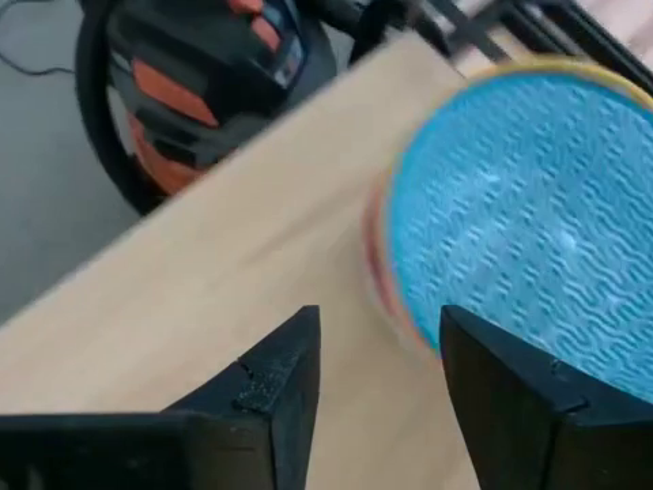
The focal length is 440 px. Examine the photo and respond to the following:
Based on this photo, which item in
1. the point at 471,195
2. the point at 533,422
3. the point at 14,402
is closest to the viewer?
the point at 533,422

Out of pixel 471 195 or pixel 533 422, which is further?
pixel 471 195

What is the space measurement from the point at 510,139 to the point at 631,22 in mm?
519

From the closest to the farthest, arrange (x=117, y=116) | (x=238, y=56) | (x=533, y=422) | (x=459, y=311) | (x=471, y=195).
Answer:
(x=533, y=422) < (x=459, y=311) < (x=471, y=195) < (x=238, y=56) < (x=117, y=116)

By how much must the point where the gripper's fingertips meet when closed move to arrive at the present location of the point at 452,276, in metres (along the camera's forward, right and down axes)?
(0.028, 0.026, -0.010)

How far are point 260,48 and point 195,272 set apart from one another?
2.112 ft

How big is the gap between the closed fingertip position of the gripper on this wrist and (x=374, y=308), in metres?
0.120

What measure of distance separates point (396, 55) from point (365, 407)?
0.208 metres

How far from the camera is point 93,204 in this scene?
114.2 centimetres

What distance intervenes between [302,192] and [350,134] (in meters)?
0.046

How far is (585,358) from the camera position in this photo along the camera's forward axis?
13.4 centimetres

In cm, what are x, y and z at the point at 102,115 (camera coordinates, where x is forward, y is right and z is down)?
(87.0, -43.5, -25.3)

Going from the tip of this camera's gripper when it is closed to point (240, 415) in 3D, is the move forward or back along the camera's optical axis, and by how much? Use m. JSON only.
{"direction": "back", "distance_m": 0.052}

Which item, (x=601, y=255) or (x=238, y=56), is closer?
(x=601, y=255)

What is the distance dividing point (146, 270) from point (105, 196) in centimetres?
105.9

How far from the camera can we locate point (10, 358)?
199 millimetres

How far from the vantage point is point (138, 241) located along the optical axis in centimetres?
21.9

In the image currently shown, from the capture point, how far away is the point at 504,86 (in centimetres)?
15.0

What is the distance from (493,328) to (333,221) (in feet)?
0.506

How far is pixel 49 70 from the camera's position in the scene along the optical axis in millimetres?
1248

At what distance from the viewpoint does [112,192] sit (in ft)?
3.783

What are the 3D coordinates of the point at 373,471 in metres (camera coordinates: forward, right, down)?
(0.207, 0.022, 0.108)

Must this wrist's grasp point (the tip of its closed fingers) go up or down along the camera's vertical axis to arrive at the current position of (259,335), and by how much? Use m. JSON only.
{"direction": "down", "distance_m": 0.024}

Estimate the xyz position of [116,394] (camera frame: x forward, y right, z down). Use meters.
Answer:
(0.201, -0.095, 0.068)

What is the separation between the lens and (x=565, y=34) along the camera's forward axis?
472 millimetres

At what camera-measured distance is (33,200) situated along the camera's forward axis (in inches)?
44.60
